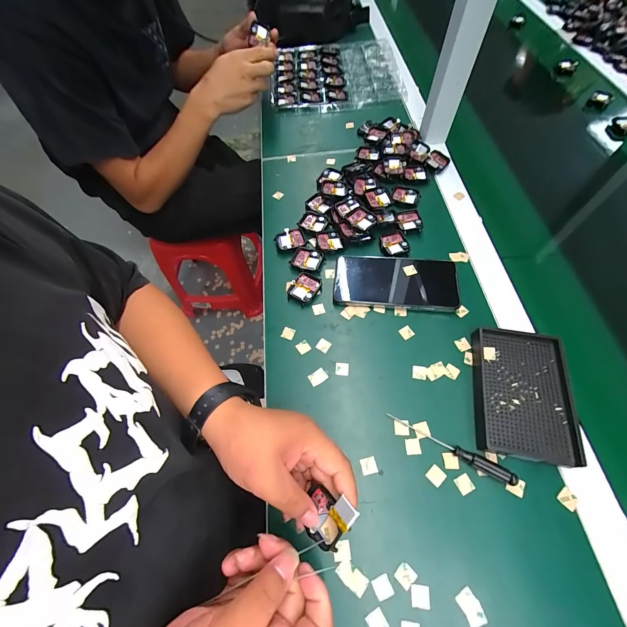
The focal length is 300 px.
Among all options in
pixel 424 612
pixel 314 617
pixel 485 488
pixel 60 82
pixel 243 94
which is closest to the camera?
pixel 314 617

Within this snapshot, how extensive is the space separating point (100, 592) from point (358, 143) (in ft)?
2.155

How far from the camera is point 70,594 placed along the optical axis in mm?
178

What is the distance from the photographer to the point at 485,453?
31.2 centimetres

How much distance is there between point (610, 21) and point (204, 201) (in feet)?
3.525

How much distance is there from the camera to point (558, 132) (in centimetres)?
147.1

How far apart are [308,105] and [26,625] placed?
772mm

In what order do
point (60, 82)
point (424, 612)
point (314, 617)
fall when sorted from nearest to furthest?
point (314, 617), point (424, 612), point (60, 82)

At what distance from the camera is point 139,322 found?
1.074 feet

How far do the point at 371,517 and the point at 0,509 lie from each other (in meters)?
0.276

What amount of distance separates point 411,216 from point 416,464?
1.136ft

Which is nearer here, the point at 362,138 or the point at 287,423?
the point at 287,423

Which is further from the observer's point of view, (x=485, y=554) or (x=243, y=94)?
(x=243, y=94)

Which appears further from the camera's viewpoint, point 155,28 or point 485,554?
point 155,28

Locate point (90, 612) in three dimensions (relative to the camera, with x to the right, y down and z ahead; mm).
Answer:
(-139, 186, 185)

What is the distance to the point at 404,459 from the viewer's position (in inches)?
12.38

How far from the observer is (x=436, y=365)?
0.358m

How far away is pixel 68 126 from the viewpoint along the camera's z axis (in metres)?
0.494

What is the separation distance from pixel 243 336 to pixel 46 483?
40.21 inches

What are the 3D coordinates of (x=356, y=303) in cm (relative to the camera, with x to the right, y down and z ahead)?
(5.7, -1.4, 39.7)

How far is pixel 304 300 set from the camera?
40.6 centimetres

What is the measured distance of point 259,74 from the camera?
21.56 inches

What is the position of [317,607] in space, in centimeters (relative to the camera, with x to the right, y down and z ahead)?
(0.3, 21.7, 21.9)
